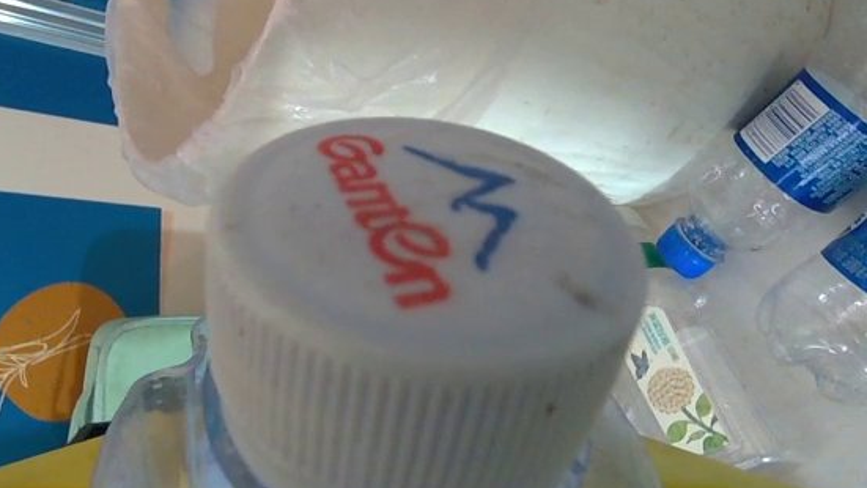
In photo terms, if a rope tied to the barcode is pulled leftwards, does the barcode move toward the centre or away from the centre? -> toward the centre
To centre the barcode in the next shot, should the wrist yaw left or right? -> right
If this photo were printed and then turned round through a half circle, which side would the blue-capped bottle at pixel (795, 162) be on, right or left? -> left
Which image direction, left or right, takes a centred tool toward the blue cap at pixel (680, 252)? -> right
